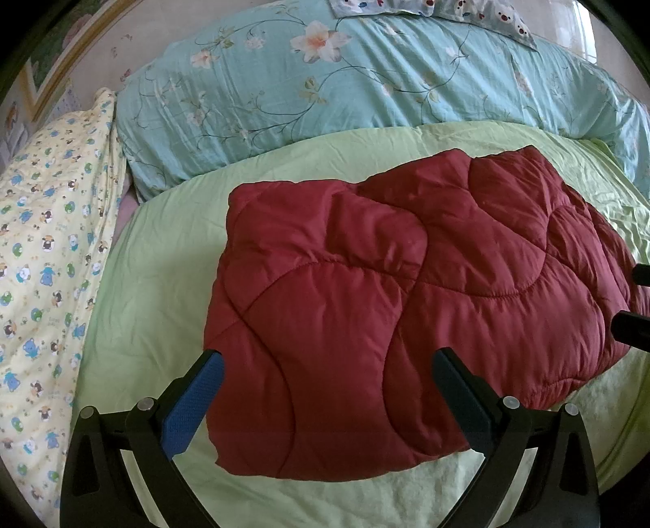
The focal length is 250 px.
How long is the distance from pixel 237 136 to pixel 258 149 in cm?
7.0

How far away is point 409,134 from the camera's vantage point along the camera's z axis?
0.527 meters

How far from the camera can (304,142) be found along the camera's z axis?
576 mm

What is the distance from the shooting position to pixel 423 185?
0.256 meters

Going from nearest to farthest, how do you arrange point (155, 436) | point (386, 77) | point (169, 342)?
point (155, 436), point (169, 342), point (386, 77)

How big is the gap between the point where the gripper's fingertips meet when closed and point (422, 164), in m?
0.251

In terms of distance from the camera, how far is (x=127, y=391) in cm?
27.4

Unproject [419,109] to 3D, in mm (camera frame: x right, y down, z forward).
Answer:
(229, -403, 522)

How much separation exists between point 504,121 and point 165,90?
88.1 cm

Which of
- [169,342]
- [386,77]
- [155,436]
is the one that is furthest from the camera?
[386,77]

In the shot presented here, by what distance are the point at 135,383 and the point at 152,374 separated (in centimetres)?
4.2

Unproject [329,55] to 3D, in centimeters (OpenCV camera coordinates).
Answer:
(-0.1, -52.2, 45.6)

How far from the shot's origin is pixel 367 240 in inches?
8.72

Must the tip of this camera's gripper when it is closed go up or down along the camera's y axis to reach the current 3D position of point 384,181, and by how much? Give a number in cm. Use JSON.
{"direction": "up", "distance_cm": 14.2}

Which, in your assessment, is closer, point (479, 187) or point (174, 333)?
point (479, 187)

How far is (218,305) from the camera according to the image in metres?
0.228

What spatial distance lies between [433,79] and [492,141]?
22.0cm

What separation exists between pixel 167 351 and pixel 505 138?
0.868 meters

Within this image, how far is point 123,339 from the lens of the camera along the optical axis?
34.4 cm

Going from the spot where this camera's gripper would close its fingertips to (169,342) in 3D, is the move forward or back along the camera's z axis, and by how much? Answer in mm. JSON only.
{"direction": "forward", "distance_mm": 201}

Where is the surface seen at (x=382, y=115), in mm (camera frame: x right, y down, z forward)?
(132, -383, 543)

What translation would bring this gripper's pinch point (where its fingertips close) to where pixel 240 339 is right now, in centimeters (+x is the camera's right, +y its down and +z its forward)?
(-7.3, 2.3, 6.3)

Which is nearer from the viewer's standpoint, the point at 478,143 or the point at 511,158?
the point at 511,158

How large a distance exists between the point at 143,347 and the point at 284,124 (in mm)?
590

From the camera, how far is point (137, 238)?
506 millimetres

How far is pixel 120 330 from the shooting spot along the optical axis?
14.08 inches

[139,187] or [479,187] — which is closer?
[479,187]
